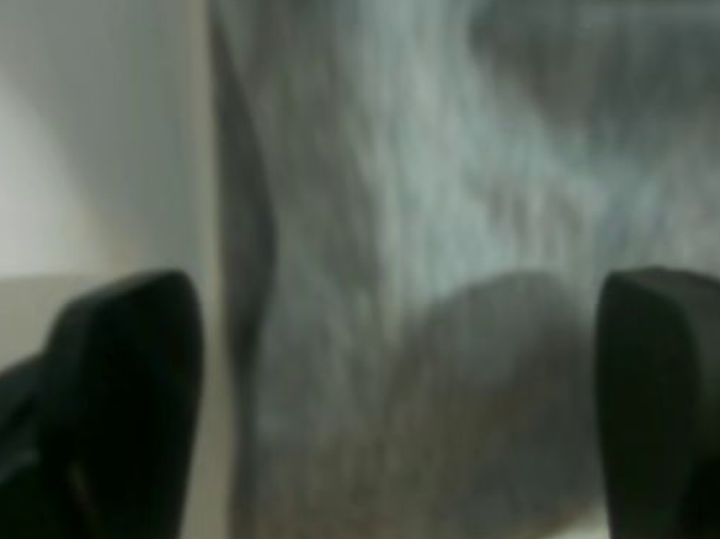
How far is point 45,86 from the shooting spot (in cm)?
12.7

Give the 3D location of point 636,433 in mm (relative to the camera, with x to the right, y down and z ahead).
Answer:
(32, 19, 86)

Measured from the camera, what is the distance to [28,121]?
127 mm

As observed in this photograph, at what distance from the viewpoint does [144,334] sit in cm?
9.5

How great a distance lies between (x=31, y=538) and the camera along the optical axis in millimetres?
78

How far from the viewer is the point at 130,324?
0.300 ft

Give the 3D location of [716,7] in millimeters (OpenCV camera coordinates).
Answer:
(51, -37, 115)

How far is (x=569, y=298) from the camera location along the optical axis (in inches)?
4.48

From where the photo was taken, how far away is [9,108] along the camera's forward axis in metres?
0.127

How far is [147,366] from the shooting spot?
9.6 centimetres

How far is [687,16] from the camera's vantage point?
11.5 cm
